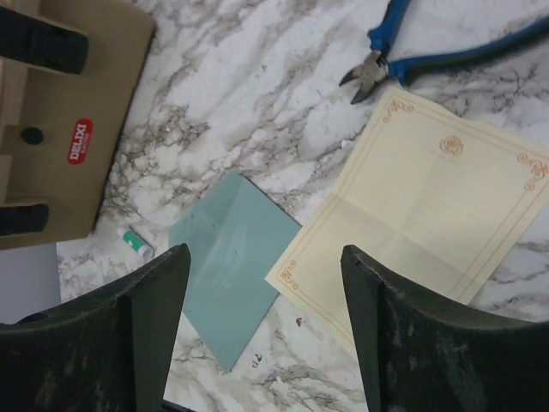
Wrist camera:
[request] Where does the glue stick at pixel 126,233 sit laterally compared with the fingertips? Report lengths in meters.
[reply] left 0.233 meters
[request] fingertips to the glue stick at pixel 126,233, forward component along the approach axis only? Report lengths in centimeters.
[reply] ~23.3 centimeters
